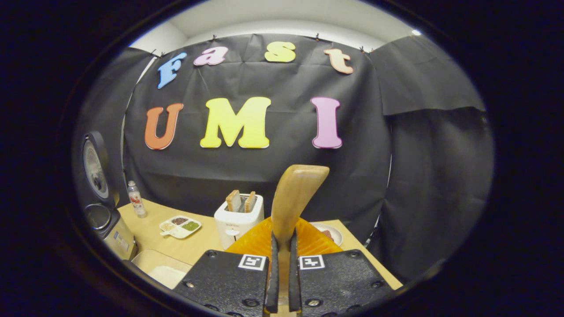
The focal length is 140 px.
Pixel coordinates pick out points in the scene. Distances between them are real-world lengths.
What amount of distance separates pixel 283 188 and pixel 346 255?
66 mm

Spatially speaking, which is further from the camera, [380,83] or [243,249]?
[380,83]

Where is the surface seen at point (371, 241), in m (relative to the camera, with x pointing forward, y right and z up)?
(0.737, 0.669, -0.685)

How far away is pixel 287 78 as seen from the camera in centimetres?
70.5

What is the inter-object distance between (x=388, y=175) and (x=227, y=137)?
98.8 cm

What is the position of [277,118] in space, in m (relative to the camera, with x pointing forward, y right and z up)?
(0.702, -0.024, 0.251)

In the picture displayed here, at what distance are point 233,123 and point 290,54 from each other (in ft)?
2.194

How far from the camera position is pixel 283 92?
0.704m

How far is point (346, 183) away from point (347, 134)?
32.0cm

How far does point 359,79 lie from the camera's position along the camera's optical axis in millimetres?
694

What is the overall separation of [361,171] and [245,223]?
0.703 metres

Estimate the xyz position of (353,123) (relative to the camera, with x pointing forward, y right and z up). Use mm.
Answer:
(729, 418, 249)

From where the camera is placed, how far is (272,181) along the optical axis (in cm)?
70.0

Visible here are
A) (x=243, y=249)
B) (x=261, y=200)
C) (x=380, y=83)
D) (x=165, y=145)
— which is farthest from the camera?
(x=380, y=83)

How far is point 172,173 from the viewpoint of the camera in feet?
1.965

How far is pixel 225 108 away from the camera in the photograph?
65.7 cm

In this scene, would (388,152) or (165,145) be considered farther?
(388,152)

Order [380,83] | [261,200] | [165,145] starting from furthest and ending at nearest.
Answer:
[380,83], [165,145], [261,200]

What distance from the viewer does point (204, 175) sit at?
63.9 cm

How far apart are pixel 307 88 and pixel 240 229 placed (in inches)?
32.26

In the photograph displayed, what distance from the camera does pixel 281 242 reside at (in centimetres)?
9.4

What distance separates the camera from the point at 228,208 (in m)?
0.388

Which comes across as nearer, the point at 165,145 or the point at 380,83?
the point at 165,145
